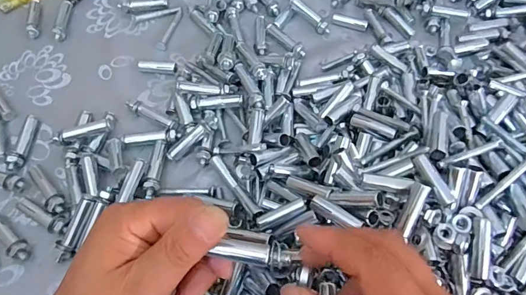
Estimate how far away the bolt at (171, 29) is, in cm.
44.5
